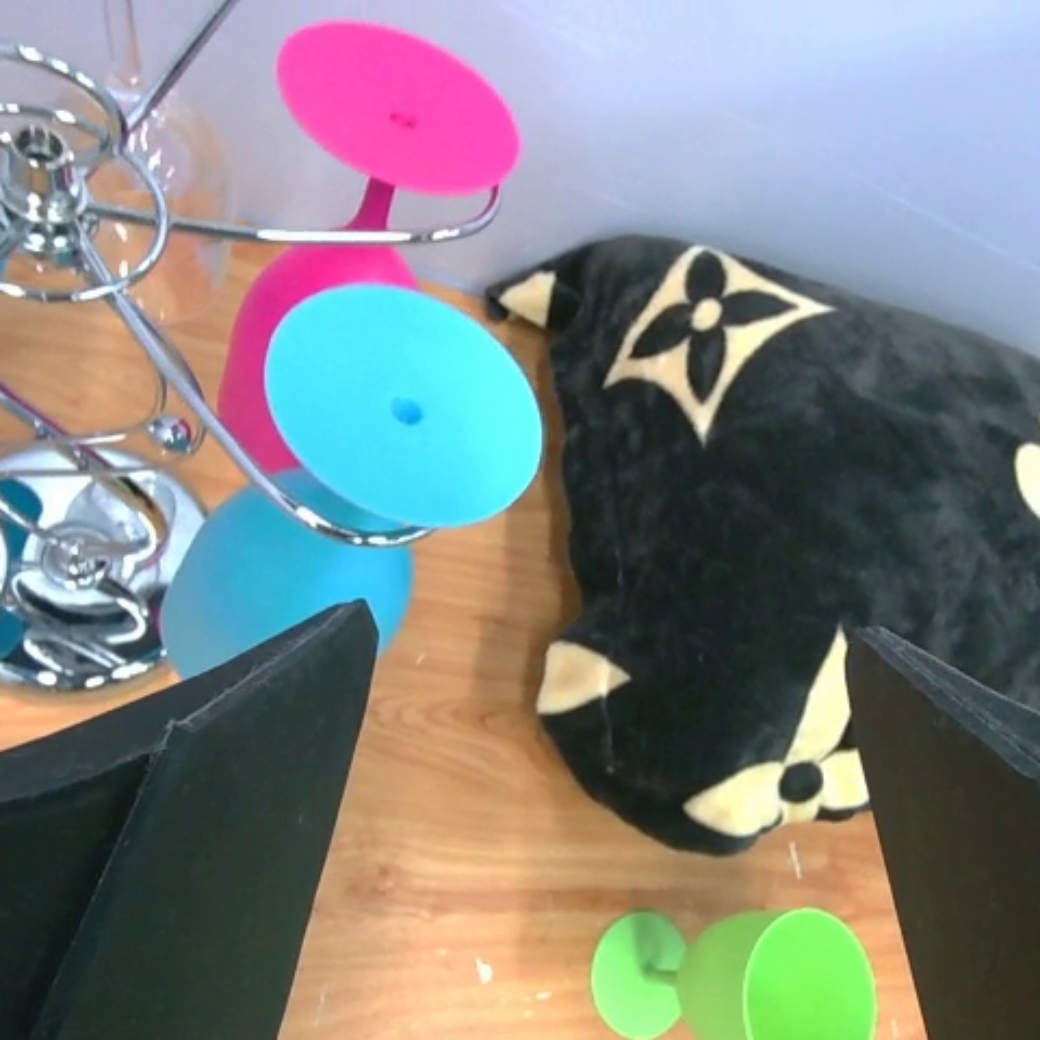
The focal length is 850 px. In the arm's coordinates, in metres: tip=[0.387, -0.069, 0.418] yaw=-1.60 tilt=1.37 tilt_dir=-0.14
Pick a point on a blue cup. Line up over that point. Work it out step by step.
Blue cup: at (258, 573)
Spot straight below the gripper: (265, 842)
Offset right in the picture ~ -0.050 m
Offset up in the picture ~ 0.057 m
Picture right, in the arm's axes = (cos(yaw), sin(yaw)) = (cos(-1.60), sin(-1.60)) = (-0.029, -1.000)
Picture up, in the arm's axes = (-sin(yaw), cos(yaw)) = (1.000, -0.029)
Move = offset right * picture right + offset up * picture up = -0.050 * (-0.029, -1.000) + 0.057 * (1.000, -0.029) = (0.058, 0.048) m
Goal = tip + move = (0.387, -0.069) + (0.058, 0.048) = (0.445, -0.021) m
Length of the move = sqrt(0.058**2 + 0.048**2) = 0.075 m
Lined up before moving (within 0.02 m)? 0.075 >= 0.02, so no
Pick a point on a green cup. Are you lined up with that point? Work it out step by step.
Green cup: at (744, 980)
Spot straight below the gripper: (265, 842)
Offset right in the picture ~ 0.206 m
Offset up in the picture ~ -0.061 m
Picture right, in the arm's axes = (cos(yaw), sin(yaw)) = (cos(-1.60), sin(-1.60)) = (-0.029, -1.000)
Picture up, in the arm's axes = (-sin(yaw), cos(yaw)) = (1.000, -0.029)
Move = offset right * picture right + offset up * picture up = 0.206 * (-0.029, -1.000) + (-0.061) * (1.000, -0.029) = (-0.067, -0.204) m
Goal = tip + move = (0.387, -0.069) + (-0.067, -0.204) = (0.320, -0.273) m
Length of the move = sqrt((-0.067)**2 + (-0.204)**2) = 0.215 m
Lined up (within 0.02 m)? 0.215 >= 0.02, so no
